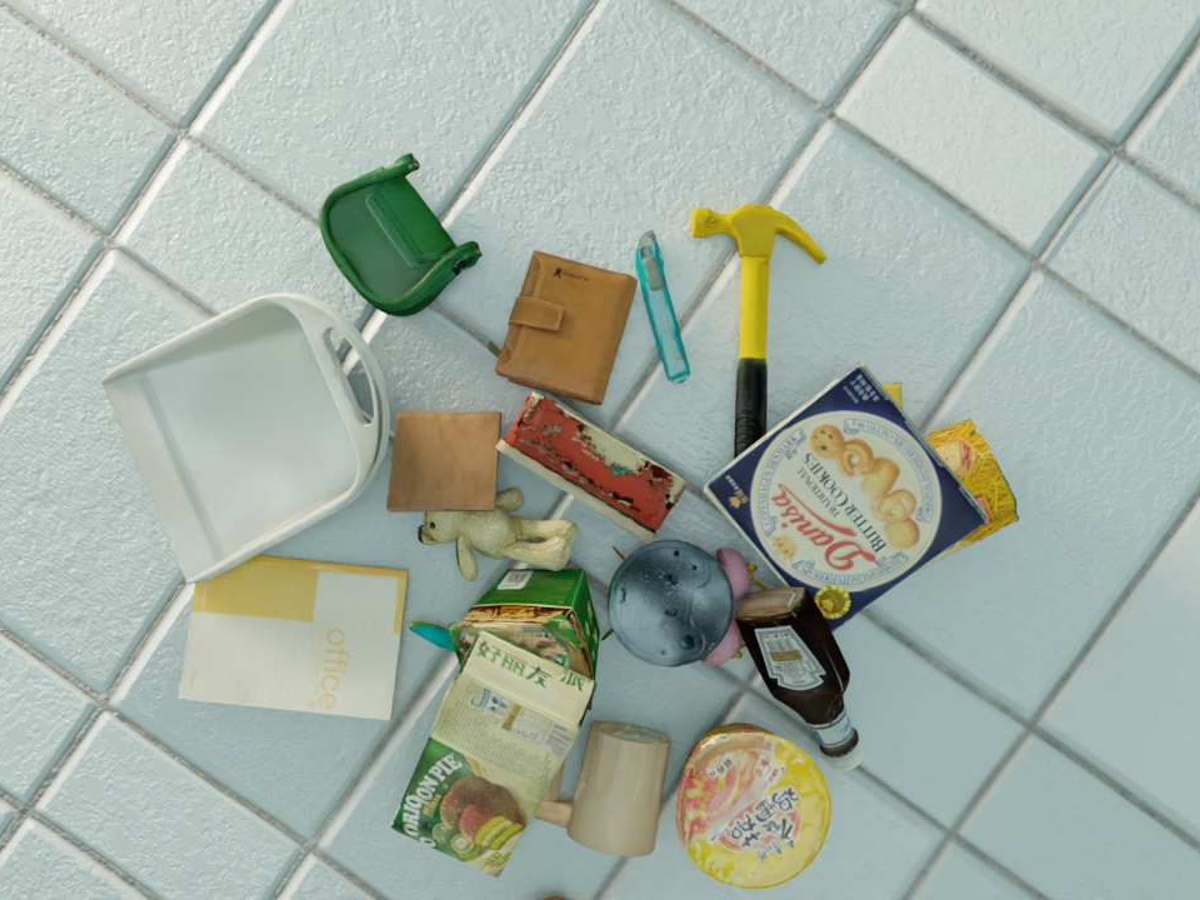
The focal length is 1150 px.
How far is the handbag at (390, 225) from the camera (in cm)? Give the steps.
Edges: (341, 184), (427, 306)
Real size across the line of sight ≈ 14.1 cm
Size in pixels = √((427 − 341)² + (306 − 184)²) = 149 px
Depth = focal length × real size / size in pixels = 1150 × 14.1 / 149 = 108.8 cm
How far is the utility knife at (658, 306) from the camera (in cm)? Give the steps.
Edges: (642, 235), (678, 383)
Real size across the line of sight ≈ 14.7 cm
Size in pixels = √((678 − 642)² + (383 − 235)²) = 152 px
Depth = focal length × real size / size in pixels = 1150 × 14.7 / 152 = 111.2 cm
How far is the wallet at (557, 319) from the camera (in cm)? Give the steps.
Edges: (583, 264), (547, 393)
Real size across the line of sight ≈ 12.7 cm
Size in pixels = √((583 − 547)² + (393 − 264)²) = 134 px
Depth = focal length × real size / size in pixels = 1150 × 12.7 / 134 = 109.0 cm
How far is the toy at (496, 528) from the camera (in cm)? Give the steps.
Edges: (421, 542), (575, 524)
Real size across the line of sight ≈ 14.4 cm
Size in pixels = √((575 − 421)² + (542 − 524)²) = 155 px
Depth = focal length × real size / size in pixels = 1150 × 14.4 / 155 = 106.8 cm
